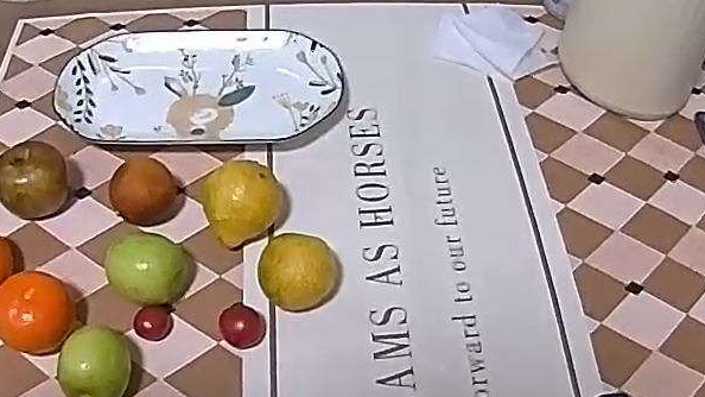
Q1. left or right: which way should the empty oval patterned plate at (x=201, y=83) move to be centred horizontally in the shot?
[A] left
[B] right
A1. B

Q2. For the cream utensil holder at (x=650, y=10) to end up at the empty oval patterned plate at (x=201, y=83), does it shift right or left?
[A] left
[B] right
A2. A

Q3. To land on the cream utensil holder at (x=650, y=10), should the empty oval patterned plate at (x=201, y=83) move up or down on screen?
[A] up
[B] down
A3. A

